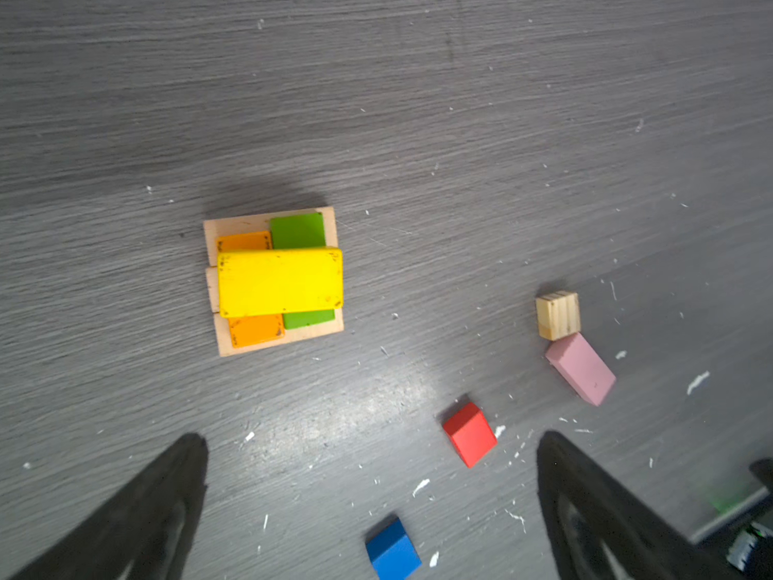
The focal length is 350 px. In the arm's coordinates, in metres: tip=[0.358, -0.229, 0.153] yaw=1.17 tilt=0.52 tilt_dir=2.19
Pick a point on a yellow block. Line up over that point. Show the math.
Yellow block: at (279, 283)
Going straight down, the gripper lands at: (304, 342)
Offset right in the image ≈ -0.016 m
Offset up in the image ≈ 0.038 m
Image right, in the arm's axes = (cos(yaw), sin(yaw)) = (cos(1.17), sin(1.17)) = (0.390, 0.921)
Image up, in the arm's axes = (-sin(yaw), cos(yaw)) = (-0.921, 0.390)
Move = offset right × image right + offset up × image up = -0.016 × (0.390, 0.921) + 0.038 × (-0.921, 0.390) = (-0.041, 0.000) m
Goal = tip + move = (0.358, -0.229) + (-0.041, 0.000) = (0.317, -0.229) m
Length of the move = √((-0.041)² + 0.000²) = 0.041 m
Lined up already (within 0.02 m)? 0.041 ≥ 0.02, so no
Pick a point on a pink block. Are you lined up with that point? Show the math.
Pink block: at (581, 369)
Going straight down, the gripper lands at: (304, 342)
Offset right in the image ≈ 0.220 m
Offset up in the image ≈ -0.039 m
Image right, in the arm's axes = (cos(yaw), sin(yaw)) = (cos(1.17), sin(1.17)) = (0.390, 0.921)
Image up, in the arm's axes = (-sin(yaw), cos(yaw)) = (-0.921, 0.390)
Move = offset right × image right + offset up × image up = 0.220 × (0.390, 0.921) + (-0.039) × (-0.921, 0.390) = (0.122, 0.187) m
Goal = tip + move = (0.358, -0.229) + (0.122, 0.187) = (0.480, -0.042) m
Length of the move = √(0.122² + 0.187²) = 0.223 m
Lined up (within 0.02 m)? 0.223 ≥ 0.02, so no
